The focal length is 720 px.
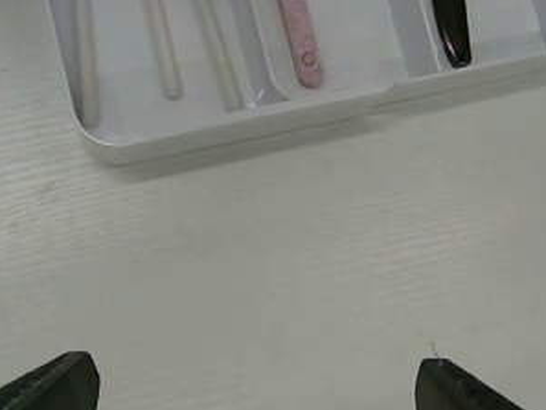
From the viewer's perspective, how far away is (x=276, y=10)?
0.36 meters

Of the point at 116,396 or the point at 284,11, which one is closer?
the point at 116,396

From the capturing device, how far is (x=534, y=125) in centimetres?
38.2

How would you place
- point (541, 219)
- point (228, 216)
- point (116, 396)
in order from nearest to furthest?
point (116, 396), point (228, 216), point (541, 219)

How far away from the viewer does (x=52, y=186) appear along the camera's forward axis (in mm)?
333

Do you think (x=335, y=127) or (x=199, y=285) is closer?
(x=199, y=285)

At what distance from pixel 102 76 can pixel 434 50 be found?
0.530 feet

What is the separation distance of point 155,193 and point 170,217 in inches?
0.51

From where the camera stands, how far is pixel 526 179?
37.7 centimetres

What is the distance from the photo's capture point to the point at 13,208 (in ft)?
1.08

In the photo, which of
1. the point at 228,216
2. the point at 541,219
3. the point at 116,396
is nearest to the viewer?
the point at 116,396

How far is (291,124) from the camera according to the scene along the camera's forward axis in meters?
0.34

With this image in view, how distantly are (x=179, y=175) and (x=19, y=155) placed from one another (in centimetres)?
7.3

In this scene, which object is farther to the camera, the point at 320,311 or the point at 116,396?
the point at 320,311

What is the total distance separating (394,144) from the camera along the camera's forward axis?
36.6 centimetres

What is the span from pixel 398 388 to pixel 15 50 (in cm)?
24.1

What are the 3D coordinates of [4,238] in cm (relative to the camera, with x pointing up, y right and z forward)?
(-1.5, -12.1, 32.6)

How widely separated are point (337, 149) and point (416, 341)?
103 millimetres

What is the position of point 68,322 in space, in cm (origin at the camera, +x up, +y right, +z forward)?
(-5.4, -9.3, 32.5)

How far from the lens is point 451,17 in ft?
1.22

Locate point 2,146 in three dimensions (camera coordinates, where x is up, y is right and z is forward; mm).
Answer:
(26, -122, 332)

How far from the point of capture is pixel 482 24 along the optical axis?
0.38 meters

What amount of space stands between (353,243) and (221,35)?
0.12 meters
